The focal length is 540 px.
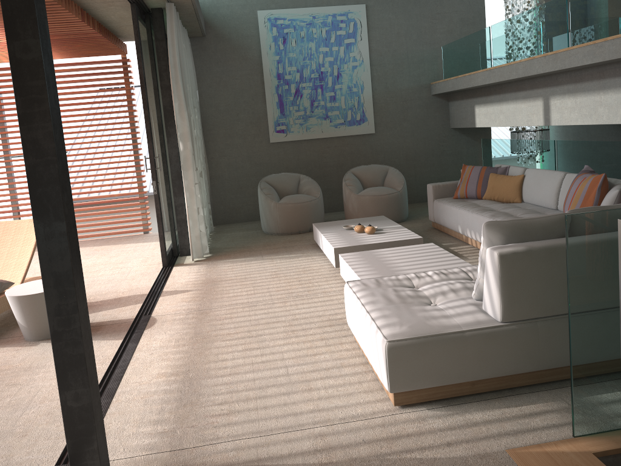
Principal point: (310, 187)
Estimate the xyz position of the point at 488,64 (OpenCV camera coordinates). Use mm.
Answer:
(2408, -1676, 7249)

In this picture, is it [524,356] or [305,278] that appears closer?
[524,356]

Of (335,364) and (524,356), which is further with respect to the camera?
(335,364)

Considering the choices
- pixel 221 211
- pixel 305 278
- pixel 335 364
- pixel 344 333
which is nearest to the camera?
pixel 335 364

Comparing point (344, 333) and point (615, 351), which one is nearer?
point (615, 351)

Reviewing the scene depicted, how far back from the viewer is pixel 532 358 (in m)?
2.69

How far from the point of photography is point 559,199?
17.2 feet

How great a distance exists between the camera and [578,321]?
2.27 m

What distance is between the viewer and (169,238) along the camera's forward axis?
662 cm

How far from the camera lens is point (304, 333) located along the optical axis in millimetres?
3760

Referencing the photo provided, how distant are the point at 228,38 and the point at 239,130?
142cm

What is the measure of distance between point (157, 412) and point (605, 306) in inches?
88.6

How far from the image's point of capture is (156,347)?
373 cm

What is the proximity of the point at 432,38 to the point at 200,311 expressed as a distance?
20.6ft

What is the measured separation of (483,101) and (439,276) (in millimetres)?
4919

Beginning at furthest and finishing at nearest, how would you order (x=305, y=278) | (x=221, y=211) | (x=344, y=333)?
(x=221, y=211) → (x=305, y=278) → (x=344, y=333)

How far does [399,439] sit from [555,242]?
1.23 meters

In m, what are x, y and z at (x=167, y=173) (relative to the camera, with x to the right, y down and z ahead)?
(-1.73, -0.18, 6.45)

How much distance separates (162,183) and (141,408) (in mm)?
3945

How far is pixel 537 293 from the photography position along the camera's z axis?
8.76 feet

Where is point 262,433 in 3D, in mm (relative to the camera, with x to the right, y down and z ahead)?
(-228, 1174, 2563)

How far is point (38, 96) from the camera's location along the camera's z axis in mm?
2054

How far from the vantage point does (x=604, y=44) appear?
4.69 m
